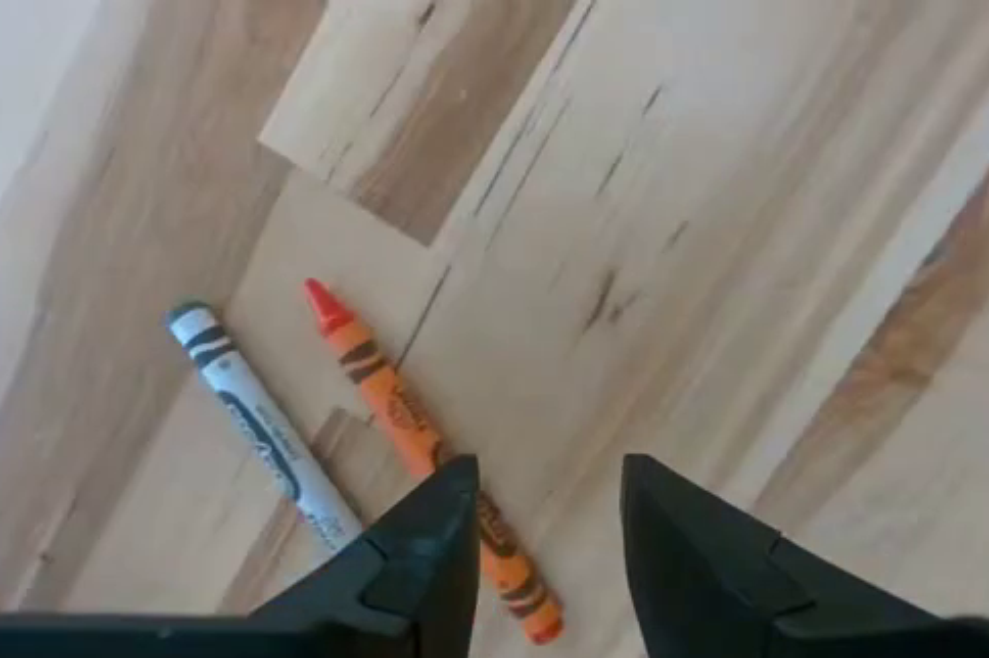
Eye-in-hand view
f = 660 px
how far till the fingertips are even with the orange crayon at (507, 569)
I need it in mm.
Answer:
26 mm
left/right distance from the fingertips to the orange crayon at (507, 569)
I need it in mm.
Answer:
left 8 mm
